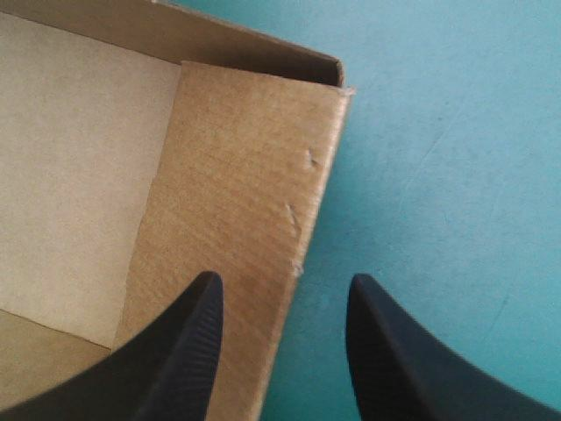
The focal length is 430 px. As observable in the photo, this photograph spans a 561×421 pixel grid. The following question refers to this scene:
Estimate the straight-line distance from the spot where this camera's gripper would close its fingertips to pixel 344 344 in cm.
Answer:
14.7

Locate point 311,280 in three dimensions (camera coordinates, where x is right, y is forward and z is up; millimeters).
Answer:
(19, 254, -53)

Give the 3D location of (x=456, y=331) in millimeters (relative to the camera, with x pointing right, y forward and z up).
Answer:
(99, 245, -79)

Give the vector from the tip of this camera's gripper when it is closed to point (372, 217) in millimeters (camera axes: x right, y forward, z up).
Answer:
(52, 125, 16)

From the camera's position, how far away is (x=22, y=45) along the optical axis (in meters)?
0.261

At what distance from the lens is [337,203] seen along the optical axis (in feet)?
0.818

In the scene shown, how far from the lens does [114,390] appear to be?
0.066m

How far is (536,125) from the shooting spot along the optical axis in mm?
237

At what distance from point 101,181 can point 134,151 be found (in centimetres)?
2.7

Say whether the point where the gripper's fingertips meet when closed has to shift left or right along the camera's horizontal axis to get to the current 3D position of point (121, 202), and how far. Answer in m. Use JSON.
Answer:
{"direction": "left", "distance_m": 0.095}

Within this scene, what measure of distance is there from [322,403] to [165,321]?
0.656 ft

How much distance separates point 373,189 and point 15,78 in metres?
0.223

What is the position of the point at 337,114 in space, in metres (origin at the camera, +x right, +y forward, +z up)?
(0.017, 0.129, 0.023)

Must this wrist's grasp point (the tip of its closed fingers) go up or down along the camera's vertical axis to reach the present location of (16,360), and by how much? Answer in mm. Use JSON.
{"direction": "down", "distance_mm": 59}

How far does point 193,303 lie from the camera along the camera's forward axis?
0.097 meters

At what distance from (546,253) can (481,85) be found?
0.099m

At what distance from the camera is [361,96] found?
24.6 centimetres

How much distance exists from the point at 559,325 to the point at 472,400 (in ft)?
0.716

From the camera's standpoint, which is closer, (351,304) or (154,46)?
(351,304)

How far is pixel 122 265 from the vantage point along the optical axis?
261 mm

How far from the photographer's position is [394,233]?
0.247 meters

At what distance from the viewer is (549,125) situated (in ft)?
0.776

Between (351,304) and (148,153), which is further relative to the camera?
(148,153)

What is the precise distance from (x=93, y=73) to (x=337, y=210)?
6.48 inches

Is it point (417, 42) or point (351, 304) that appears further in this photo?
point (417, 42)
